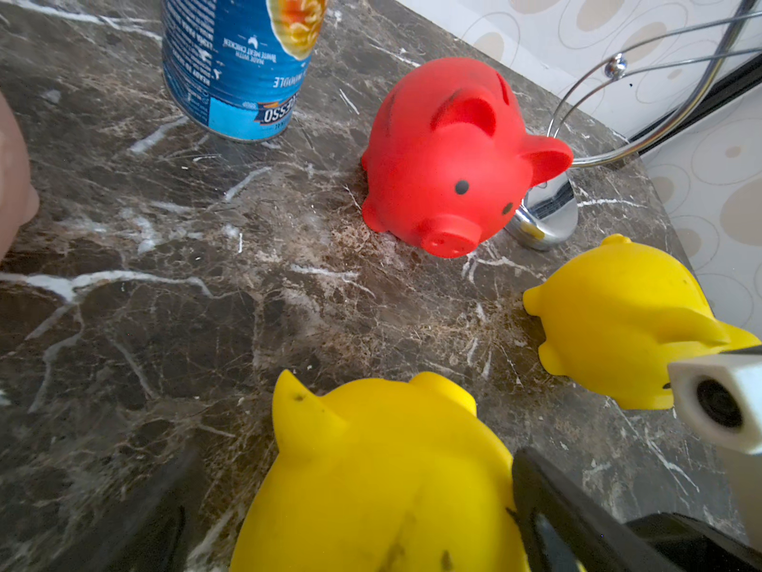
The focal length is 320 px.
Measure the gap from the fingertips to the blue-labelled soup can seen at (239, 46). (Unit: cm) A rough figure will do. Return JSON.
Answer: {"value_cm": 18}
What's nearer the fingertips, the red piggy bank seen at (455, 161) or the yellow piggy bank seen at (623, 308)? Return JSON.
Answer: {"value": "red piggy bank"}
